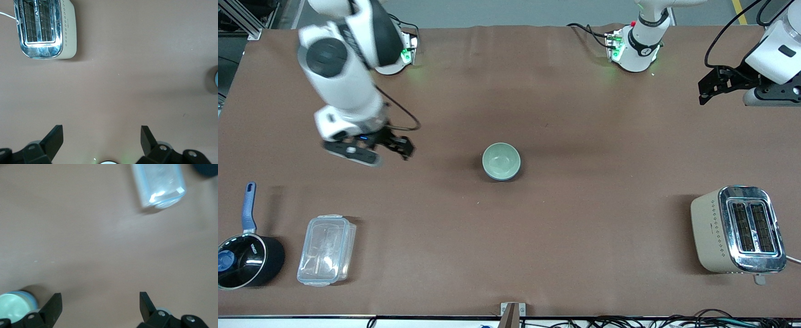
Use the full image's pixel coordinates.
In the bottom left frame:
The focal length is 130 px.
The horizontal offset in the image from the tool tip to the container located at x=158, y=184 is 17.7 cm to the right.
In the wrist camera image, pointing straight at the container located at x=158, y=184 requires the gripper to move up.
To touch the green bowl located at x=12, y=307, the robot must shift its gripper 29.0 cm to the left, 15.6 cm down and 22.8 cm forward.
Looking down the gripper's axis, the fingertips are behind the container located at x=158, y=184 by 30.2 cm.
